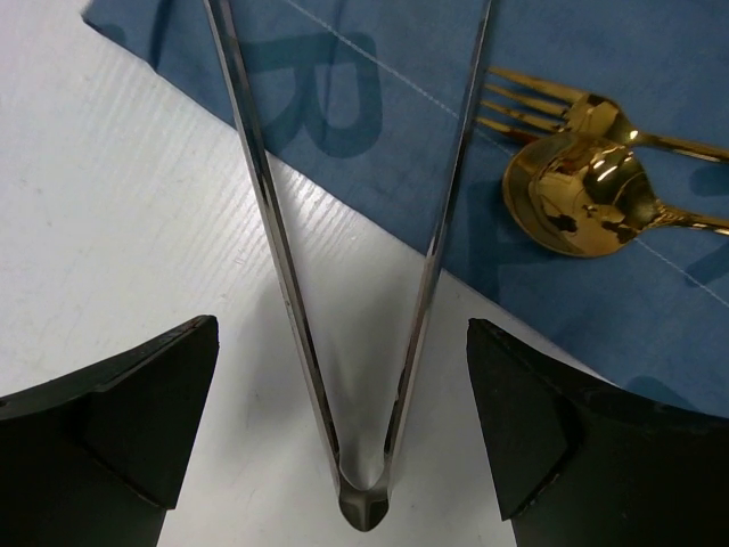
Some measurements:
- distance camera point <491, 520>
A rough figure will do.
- approx. 20 cm
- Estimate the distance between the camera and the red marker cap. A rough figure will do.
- no red marker cap visible
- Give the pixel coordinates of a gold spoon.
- <581, 205>
